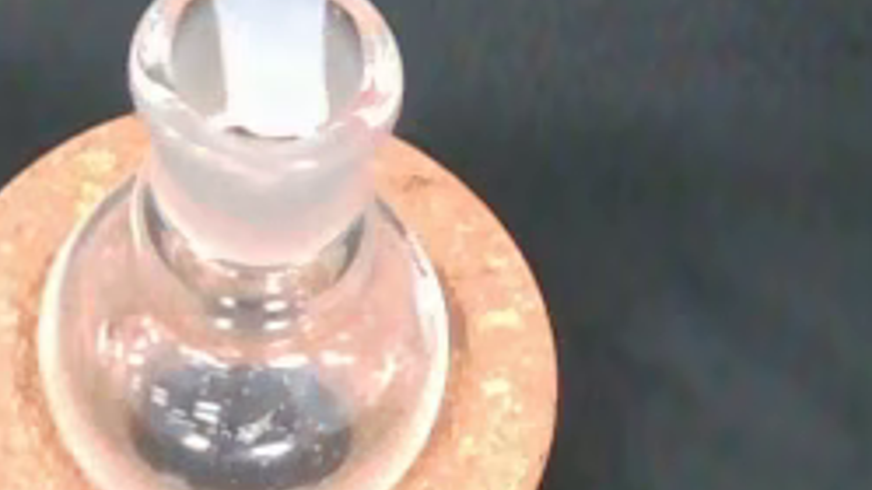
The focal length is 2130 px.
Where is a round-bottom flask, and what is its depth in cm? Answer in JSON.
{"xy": [239, 309], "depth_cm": 23.7}
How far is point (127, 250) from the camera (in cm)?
24.4
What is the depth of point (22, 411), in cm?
25.9
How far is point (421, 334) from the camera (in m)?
0.263
